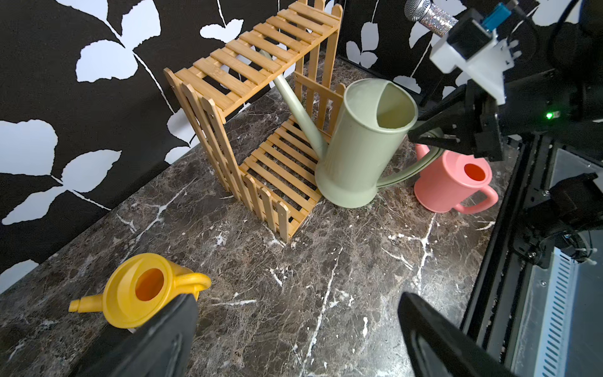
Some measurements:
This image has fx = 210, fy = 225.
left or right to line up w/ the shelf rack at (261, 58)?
Left.
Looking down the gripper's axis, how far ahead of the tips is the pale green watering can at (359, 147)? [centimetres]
25.6 centimetres.
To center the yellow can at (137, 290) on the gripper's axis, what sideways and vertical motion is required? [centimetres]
23.2 centimetres left; 18.3 centimetres down.
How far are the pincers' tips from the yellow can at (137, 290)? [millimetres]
330 millimetres.
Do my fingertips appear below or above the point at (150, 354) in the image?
Above.
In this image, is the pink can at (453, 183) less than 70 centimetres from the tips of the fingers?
Yes.
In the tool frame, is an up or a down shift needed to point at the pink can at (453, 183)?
Down.
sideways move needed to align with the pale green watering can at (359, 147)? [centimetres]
9.9 centimetres right.
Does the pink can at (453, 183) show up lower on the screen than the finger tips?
No.
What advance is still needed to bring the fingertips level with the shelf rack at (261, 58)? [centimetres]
29.6 centimetres.
